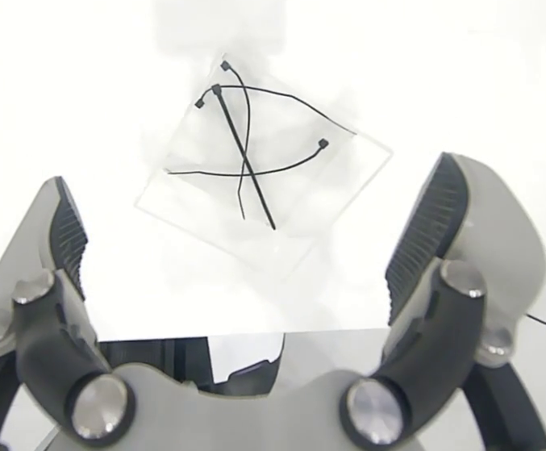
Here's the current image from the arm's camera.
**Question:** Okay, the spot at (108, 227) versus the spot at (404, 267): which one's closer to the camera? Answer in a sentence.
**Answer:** The spot at (404, 267) is closer.

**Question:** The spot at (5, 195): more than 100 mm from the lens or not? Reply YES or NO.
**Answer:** YES

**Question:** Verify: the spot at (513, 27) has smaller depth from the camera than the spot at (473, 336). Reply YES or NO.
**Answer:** NO

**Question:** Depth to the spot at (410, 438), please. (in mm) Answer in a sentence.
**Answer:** It's roughly 65 mm from the lens.

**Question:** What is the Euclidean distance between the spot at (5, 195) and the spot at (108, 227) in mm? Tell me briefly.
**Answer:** ~69 mm

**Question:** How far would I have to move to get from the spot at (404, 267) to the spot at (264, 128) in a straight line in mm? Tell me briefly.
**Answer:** About 126 mm apart.

